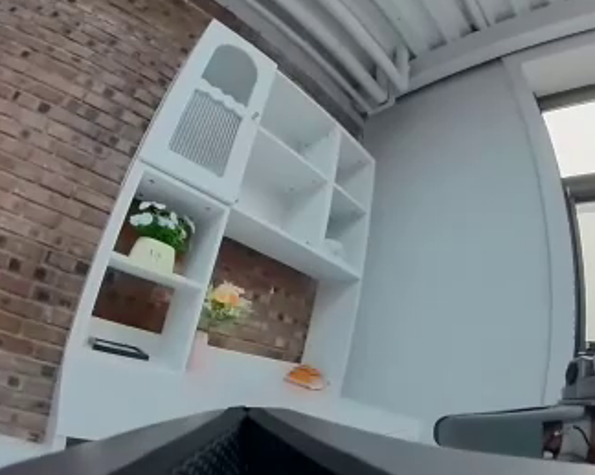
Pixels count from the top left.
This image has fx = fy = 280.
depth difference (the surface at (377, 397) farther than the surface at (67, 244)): 0.53 m.
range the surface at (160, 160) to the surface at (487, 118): 1.73 m.
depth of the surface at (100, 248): 0.53 m.
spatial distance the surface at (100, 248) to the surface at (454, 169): 1.69 m.
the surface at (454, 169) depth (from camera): 1.50 m.
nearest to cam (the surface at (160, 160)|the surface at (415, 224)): The surface at (160, 160).
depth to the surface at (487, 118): 1.46 m.
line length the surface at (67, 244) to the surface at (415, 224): 1.61 m.
